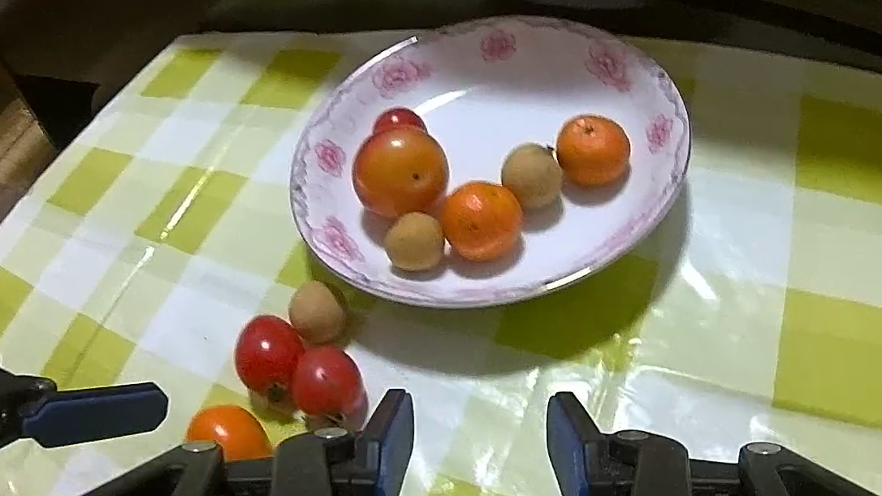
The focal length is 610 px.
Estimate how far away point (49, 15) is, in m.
0.54
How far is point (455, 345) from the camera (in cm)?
24.2
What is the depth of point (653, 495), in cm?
8.0
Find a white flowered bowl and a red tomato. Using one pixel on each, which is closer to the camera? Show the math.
White flowered bowl: at (494, 84), depth ≈ 31.7 cm
Red tomato: at (326, 381), depth ≈ 21.7 cm
Compare the depths: 21.7 < 31.7
Closer: red tomato
